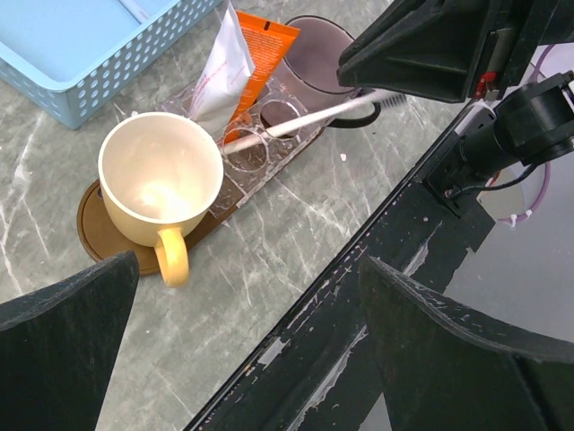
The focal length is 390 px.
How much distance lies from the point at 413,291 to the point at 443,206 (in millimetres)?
439

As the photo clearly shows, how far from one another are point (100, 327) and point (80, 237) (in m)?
0.228

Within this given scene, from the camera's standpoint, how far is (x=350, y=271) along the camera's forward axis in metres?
0.430

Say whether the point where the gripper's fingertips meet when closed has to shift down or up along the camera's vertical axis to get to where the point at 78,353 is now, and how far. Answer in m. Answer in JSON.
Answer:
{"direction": "down", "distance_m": 0.019}

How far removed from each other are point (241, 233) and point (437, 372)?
32.0 cm

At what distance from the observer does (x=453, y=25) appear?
0.707 ft

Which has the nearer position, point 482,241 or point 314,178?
point 314,178

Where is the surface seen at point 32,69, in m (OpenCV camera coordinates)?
(-0.195, -0.112, 0.283)

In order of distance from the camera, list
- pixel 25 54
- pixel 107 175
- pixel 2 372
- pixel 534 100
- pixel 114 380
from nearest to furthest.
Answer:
pixel 2 372 → pixel 107 175 → pixel 114 380 → pixel 25 54 → pixel 534 100

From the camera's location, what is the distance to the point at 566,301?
545 millimetres

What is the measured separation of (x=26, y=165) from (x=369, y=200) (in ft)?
1.192

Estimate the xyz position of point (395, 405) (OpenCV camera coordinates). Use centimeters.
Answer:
(3.1, 5.4, 11.1)

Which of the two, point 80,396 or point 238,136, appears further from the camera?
point 238,136

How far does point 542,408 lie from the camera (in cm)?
5.7

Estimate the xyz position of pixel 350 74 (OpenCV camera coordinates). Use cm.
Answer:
(4.1, -9.2, 25.7)

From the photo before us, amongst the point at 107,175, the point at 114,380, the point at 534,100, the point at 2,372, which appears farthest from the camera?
the point at 534,100

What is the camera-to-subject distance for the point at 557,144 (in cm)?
43.1

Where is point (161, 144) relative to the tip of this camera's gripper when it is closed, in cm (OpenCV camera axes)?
(-7.9, -7.2, 13.9)

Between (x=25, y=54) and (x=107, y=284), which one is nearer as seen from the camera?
(x=107, y=284)

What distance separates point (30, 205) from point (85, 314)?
0.283 m

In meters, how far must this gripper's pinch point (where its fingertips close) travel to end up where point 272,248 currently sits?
0.256

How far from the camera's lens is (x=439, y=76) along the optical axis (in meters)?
0.248

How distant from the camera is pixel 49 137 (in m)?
0.351

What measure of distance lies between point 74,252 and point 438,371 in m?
0.328

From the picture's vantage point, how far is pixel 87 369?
105 millimetres

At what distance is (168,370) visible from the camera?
329 millimetres

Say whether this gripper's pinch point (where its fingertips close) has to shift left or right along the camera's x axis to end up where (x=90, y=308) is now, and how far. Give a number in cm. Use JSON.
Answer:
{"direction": "left", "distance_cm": 4.0}
